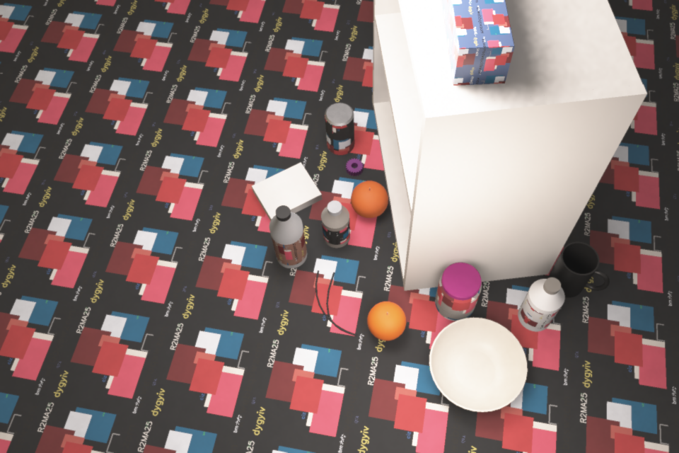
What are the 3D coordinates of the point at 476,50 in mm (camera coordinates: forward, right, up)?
(916, 182, 234)

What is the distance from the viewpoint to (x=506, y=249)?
1.35 meters

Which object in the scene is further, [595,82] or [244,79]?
[244,79]

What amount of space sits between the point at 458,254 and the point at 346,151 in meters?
0.43

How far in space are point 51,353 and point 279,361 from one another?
1.556ft

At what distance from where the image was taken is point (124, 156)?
1665 millimetres

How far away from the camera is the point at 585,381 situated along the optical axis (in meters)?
1.36

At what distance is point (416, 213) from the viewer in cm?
118.3

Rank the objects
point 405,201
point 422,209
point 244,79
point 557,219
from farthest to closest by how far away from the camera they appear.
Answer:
point 244,79 → point 405,201 → point 557,219 → point 422,209

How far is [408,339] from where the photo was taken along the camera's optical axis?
4.653 feet

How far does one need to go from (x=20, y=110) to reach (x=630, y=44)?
1572 millimetres

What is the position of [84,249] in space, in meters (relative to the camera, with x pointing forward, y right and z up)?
(1.545, -0.572, -0.052)

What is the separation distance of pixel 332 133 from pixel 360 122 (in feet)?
0.47

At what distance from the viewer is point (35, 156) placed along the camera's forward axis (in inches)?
65.92

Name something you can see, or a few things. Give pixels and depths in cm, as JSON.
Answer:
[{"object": "bottle", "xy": [288, 238], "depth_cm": 138.9}, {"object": "gear", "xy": [353, 164], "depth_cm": 162.0}]

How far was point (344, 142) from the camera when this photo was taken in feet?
5.25

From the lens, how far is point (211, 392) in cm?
137.8

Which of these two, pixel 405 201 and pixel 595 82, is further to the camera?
pixel 405 201
